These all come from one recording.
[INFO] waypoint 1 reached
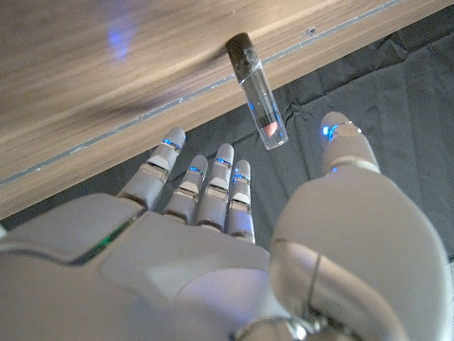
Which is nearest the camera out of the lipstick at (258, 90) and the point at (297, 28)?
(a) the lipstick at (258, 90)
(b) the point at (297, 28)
(a) the lipstick at (258, 90)
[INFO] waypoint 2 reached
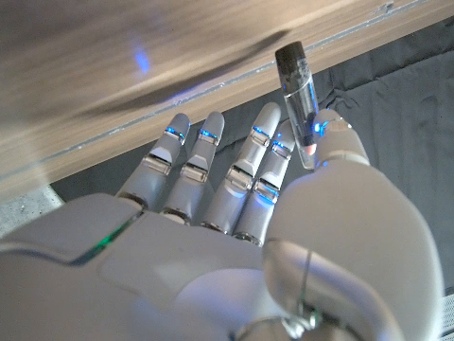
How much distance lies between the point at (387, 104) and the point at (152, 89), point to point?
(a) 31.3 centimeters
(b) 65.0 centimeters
(b) 65.0 centimeters
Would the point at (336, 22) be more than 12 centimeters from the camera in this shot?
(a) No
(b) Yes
(b) Yes
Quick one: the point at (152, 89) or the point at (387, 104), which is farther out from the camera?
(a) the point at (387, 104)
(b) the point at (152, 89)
(a) the point at (387, 104)
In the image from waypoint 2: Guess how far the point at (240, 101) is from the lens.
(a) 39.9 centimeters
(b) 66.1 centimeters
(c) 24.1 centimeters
(a) 39.9 centimeters
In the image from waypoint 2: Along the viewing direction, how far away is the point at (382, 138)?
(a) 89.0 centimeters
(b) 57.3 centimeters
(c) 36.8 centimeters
(b) 57.3 centimeters
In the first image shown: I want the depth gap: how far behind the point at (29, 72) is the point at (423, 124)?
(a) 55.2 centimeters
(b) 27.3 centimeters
(a) 55.2 centimeters
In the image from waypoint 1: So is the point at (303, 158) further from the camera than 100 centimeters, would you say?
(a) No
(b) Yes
(a) No
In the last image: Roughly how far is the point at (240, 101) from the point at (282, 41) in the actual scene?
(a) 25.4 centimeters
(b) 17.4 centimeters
(a) 25.4 centimeters
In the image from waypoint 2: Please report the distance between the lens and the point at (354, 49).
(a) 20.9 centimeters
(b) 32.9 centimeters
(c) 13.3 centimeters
(b) 32.9 centimeters
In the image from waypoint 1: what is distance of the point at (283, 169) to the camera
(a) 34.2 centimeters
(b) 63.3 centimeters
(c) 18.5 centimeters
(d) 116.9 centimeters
(b) 63.3 centimeters
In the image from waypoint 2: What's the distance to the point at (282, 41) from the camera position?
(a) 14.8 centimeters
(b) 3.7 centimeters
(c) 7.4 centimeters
(a) 14.8 centimeters
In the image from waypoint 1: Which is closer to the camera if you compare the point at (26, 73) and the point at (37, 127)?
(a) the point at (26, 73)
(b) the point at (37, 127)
(a) the point at (26, 73)
